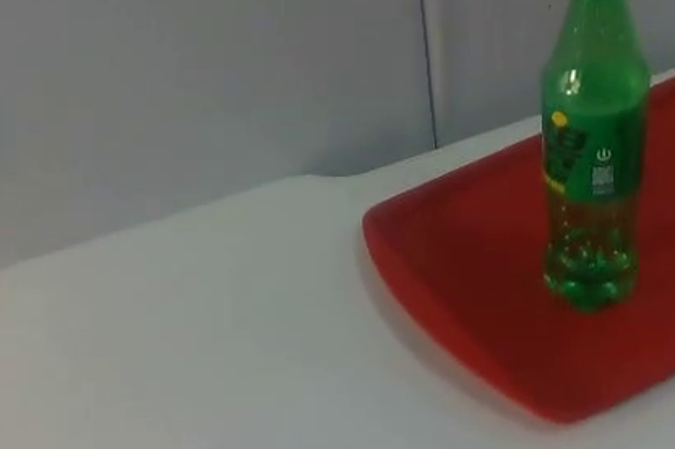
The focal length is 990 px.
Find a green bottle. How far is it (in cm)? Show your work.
Location: (597, 73)
Edges: (542, 121), (644, 121)
Size in pixels = 644 - 542 = 102 px
Actual size ≈ 5.8 cm
Depth = focal length * actual size / size in pixels = 990 * 5.8 / 102 = 56.3 cm
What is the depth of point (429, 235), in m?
0.741
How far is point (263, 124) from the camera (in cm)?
78.6
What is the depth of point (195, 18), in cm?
71.2
